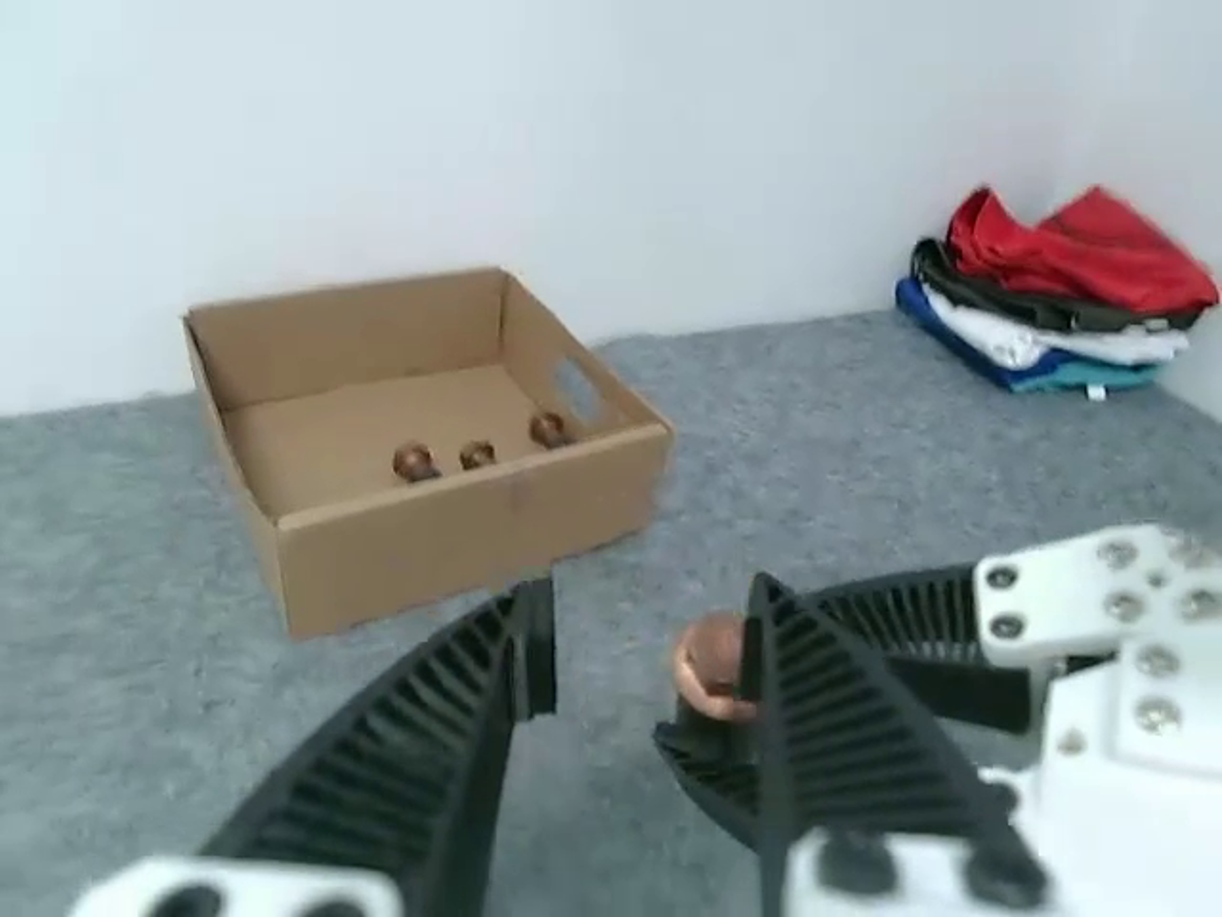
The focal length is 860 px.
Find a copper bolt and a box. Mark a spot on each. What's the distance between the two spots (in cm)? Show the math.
Copper bolt: at (413, 467), depth ≈ 45.5 cm
Box: at (316, 381), depth ≈ 52.0 cm
Gap across the image ≈ 8.9 cm
Depth gap = 52.0 - 45.5 = 6.5 cm
Distance = √(gap across the image² + depth gap²) = √(8.9² + 6.5²) = 11.0 cm
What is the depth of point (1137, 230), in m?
0.70
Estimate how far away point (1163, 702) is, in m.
0.13
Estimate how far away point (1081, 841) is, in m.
0.13
